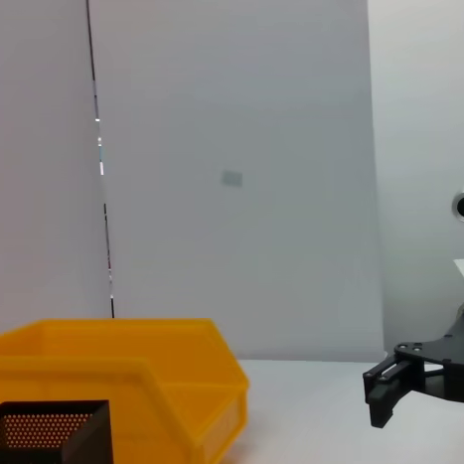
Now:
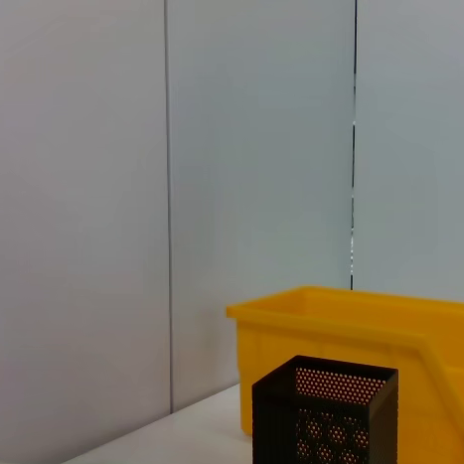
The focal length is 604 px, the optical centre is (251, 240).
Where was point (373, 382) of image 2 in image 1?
[80, 417]
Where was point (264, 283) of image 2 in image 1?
[5, 320]
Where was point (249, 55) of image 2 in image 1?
out of view
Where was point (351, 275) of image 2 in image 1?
[111, 299]
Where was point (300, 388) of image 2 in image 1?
[10, 437]
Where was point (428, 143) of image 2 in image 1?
[174, 164]
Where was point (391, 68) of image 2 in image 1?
[132, 90]
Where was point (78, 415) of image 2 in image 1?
out of view
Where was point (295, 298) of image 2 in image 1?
[30, 334]
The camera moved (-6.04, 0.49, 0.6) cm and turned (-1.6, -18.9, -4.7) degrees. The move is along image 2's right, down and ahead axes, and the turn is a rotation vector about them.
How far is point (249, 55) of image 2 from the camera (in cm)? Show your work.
Same point in image 1: out of view, so can't triangulate
Estimated depth: about 67.7 cm
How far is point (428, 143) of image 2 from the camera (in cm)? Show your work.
Same point in image 1: (174, 164)
Lens distortion: small
Without the rotation = (174, 164) rotated by (1.6, 18.9, 4.7) degrees = (383, 148)
Disparity in x = 383 - 428 = -45 px
Pixels from centre = 383 - 251 = 132 px
Depth = (focal length * move right - pixels from centre * move ahead) / disparity = (604 * (-6.04) - 132 * 0.6) / (-45) = (-3648.16 - 79.2) / (-45) = -3727.36 / (-45) = 82.8 cm
